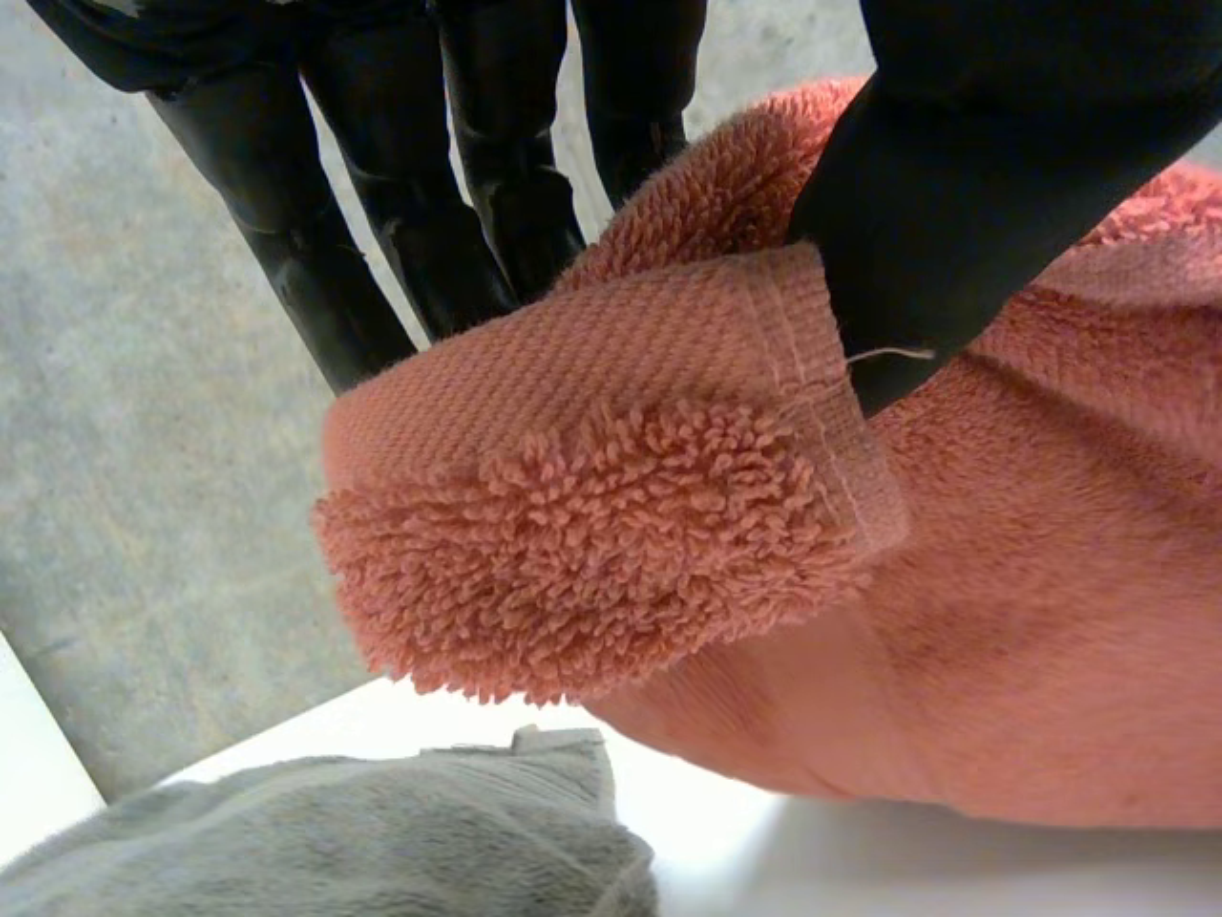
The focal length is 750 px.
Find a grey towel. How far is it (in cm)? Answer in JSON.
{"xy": [461, 831], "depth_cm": 26.3}
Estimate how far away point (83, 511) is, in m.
0.581
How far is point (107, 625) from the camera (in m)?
0.595
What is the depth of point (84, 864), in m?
0.277
